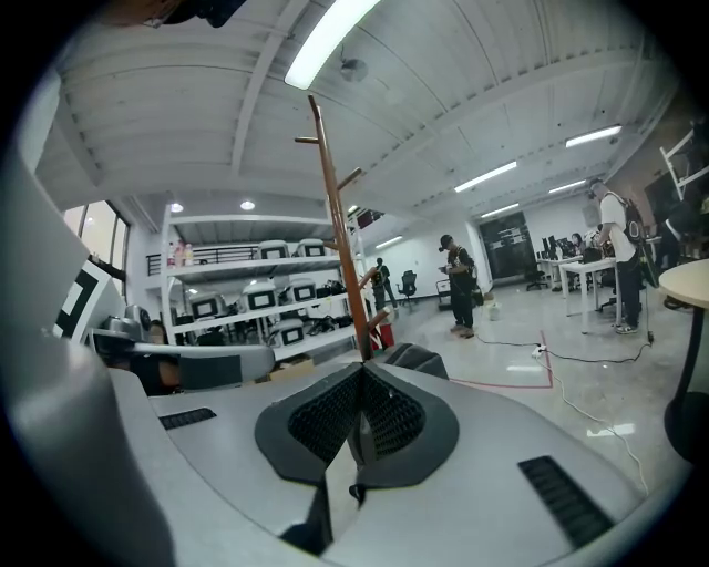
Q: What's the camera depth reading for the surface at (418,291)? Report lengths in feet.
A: 17.4
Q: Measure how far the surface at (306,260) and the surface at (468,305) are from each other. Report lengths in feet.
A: 7.8
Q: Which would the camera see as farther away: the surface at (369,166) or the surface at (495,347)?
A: surface at (369,166)
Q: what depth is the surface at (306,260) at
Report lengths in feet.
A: 5.2
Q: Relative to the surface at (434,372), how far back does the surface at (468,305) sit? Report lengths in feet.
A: 6.4
